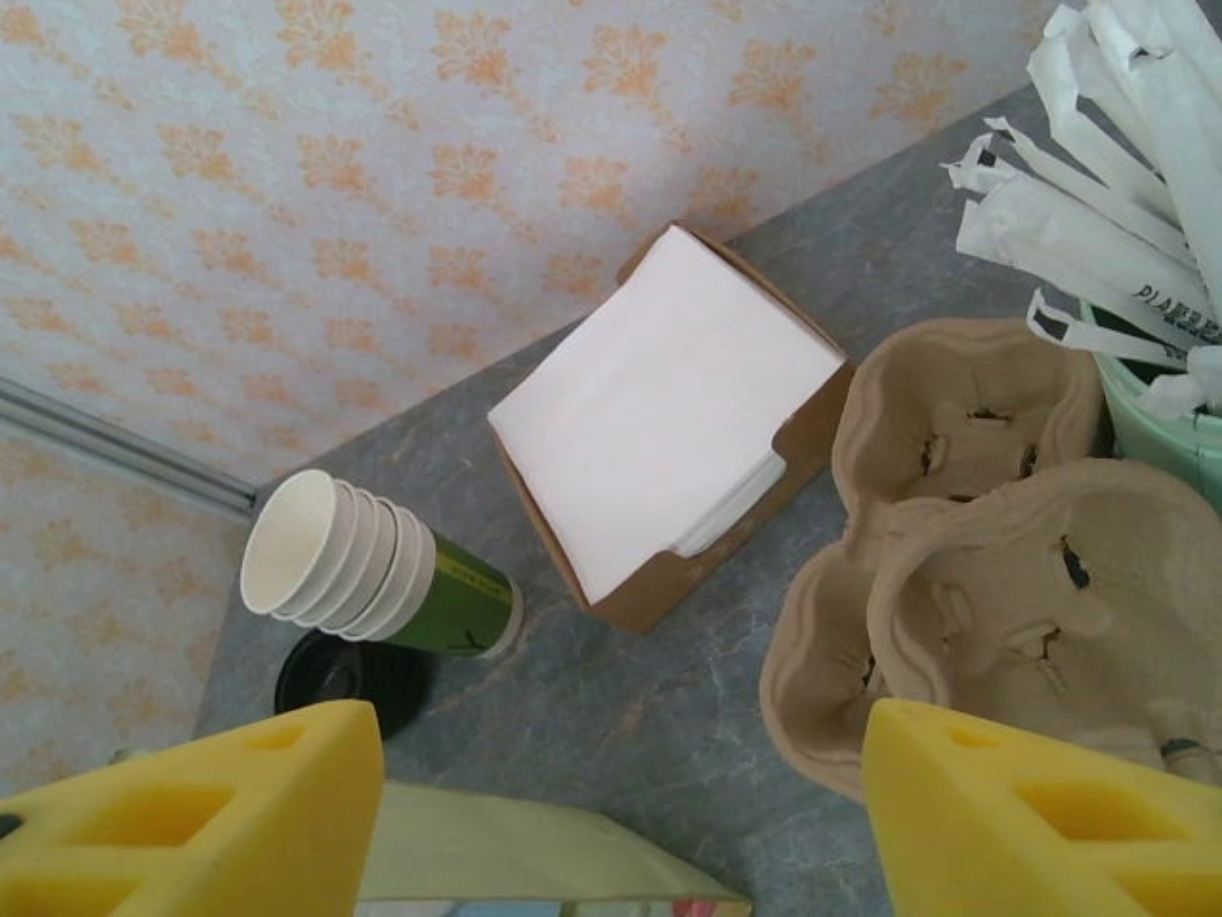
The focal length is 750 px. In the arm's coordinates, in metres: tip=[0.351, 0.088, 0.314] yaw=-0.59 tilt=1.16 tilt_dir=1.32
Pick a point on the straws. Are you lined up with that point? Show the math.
Straws: at (1108, 191)
Spot straight below the gripper: (1076, 877)
Offset right in the picture ≈ 0.091 m
Offset up in the picture ≈ 0.166 m
Picture right, in the arm's axes = (cos(yaw), sin(yaw)) = (cos(-0.59), sin(-0.59)) = (0.831, -0.556)
Picture up, in the arm's axes = (-sin(yaw), cos(yaw)) = (0.556, 0.831)
Move = offset right * picture right + offset up * picture up = 0.091 * (0.831, -0.556) + 0.166 * (0.556, 0.831) = (0.168, 0.087) m
Goal = tip + move = (0.351, 0.088) + (0.168, 0.087) = (0.519, 0.175) m
Distance to move = sqrt(0.168^2 + 0.087^2) = 0.189 m
Lined up (within 0.02 m)? 0.189 >= 0.02, so no
